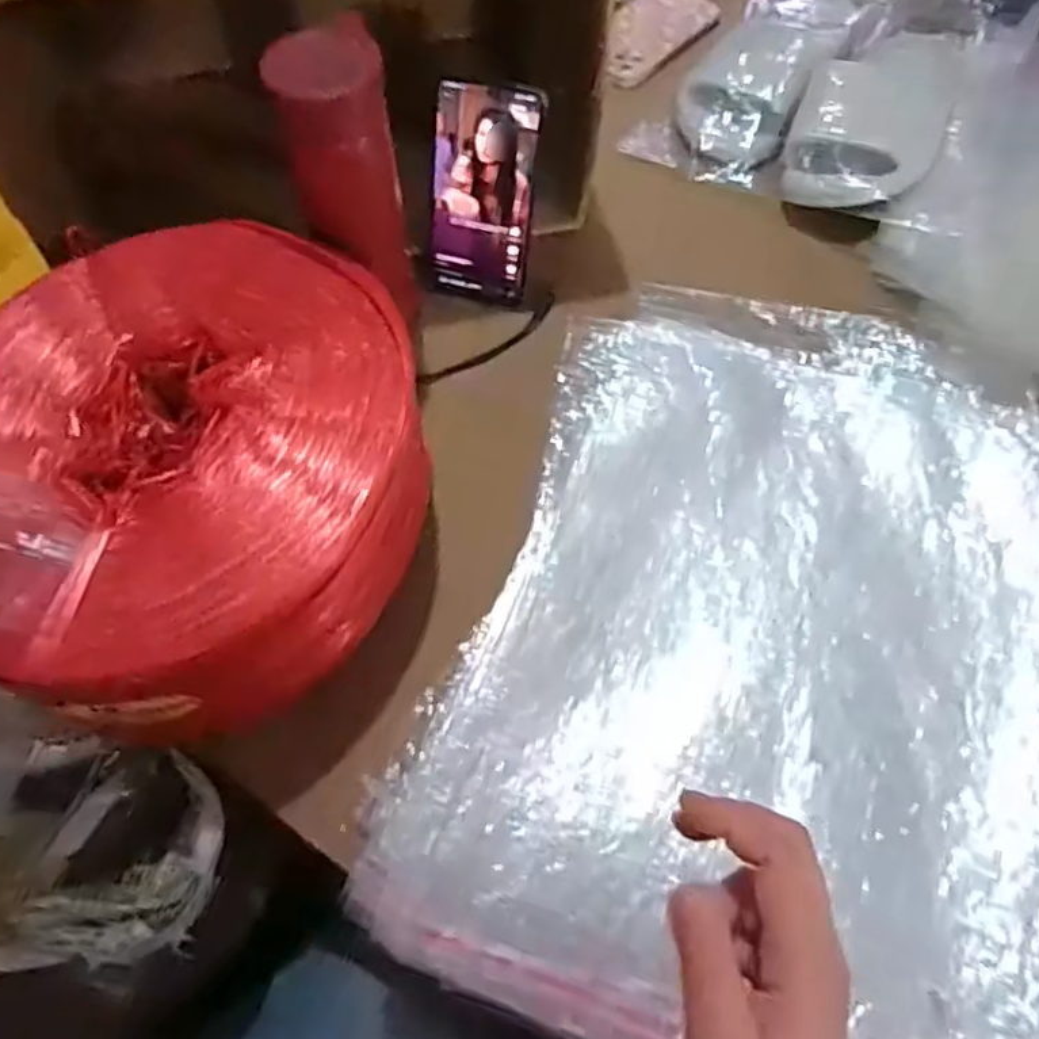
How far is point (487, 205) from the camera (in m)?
0.606
